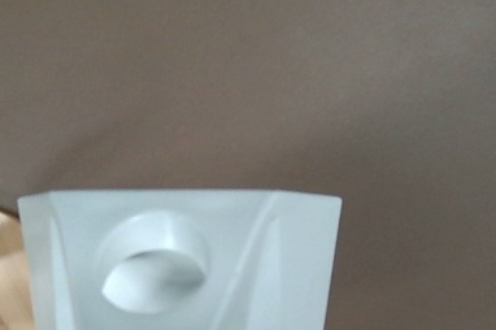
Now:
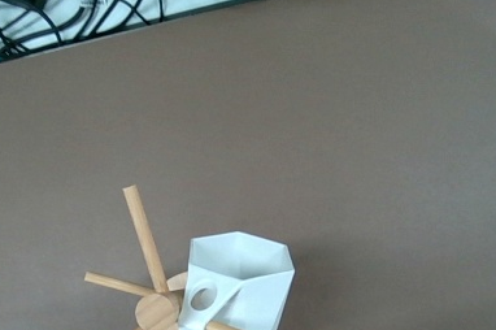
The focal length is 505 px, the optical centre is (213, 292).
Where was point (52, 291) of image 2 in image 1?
out of view
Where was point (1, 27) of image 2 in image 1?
out of view
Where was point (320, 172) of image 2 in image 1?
[105, 1]
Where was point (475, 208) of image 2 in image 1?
[366, 21]
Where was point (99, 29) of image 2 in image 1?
out of view
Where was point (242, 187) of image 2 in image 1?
out of view
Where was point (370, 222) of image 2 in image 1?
[206, 75]
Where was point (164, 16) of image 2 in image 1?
out of view
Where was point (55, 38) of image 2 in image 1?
out of view
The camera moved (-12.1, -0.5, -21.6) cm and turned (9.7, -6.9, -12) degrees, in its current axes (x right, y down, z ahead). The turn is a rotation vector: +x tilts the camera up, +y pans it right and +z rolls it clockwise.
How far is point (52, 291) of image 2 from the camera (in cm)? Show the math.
Match in image 1: out of view, so can't triangulate
Estimated depth ≈ 61.7 cm
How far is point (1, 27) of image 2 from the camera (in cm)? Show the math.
Match in image 1: out of view, so can't triangulate
Estimated depth ≈ 61.0 cm
